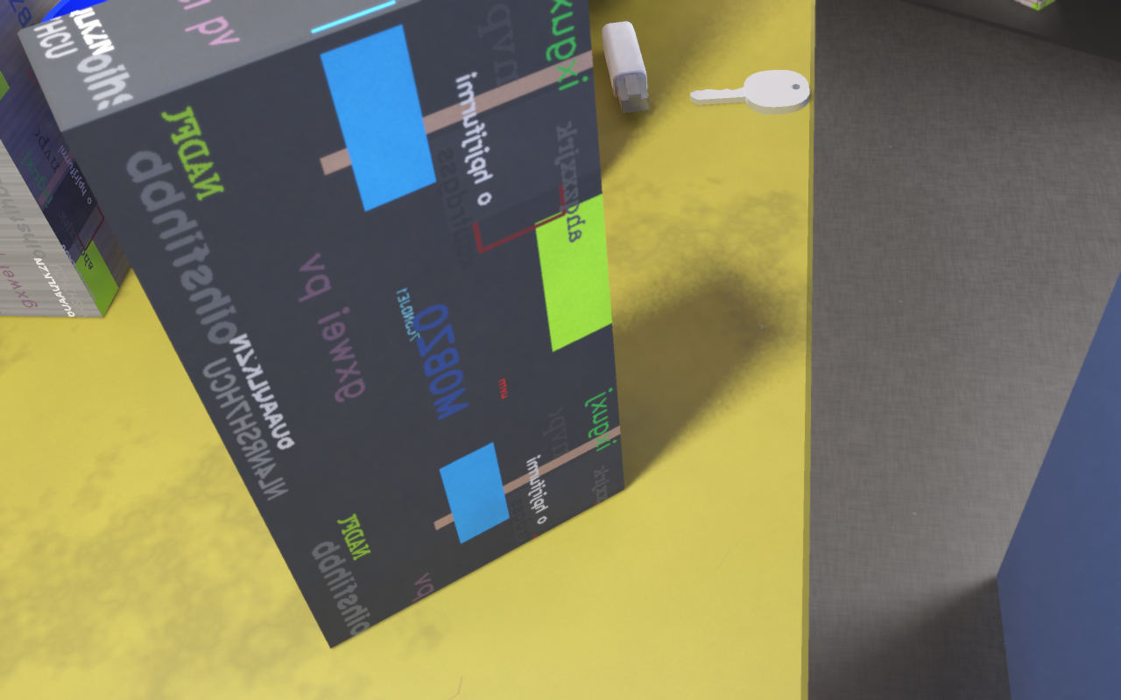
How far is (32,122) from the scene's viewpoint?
358 millimetres

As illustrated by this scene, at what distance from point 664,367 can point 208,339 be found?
18.2cm

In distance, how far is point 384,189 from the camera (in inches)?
8.31

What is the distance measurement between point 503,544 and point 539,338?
7.8 centimetres

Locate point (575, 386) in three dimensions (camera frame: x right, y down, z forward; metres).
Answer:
(0.004, 0.010, 0.283)

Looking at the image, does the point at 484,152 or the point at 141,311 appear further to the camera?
the point at 141,311

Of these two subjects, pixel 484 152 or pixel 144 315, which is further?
pixel 144 315

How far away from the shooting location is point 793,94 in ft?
1.489

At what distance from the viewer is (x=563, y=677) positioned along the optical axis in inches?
11.40

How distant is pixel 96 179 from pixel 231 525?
6.95 inches

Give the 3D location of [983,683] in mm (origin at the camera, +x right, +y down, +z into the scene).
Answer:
(409, 323, 1037)

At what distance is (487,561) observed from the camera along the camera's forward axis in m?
0.314

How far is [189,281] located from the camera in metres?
0.201

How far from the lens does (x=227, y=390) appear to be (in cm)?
22.3

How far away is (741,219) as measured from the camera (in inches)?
16.09

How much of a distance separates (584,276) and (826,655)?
91.2 cm

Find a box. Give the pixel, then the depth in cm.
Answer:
(365, 263), 22.0 cm

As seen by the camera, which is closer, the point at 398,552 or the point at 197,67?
the point at 197,67
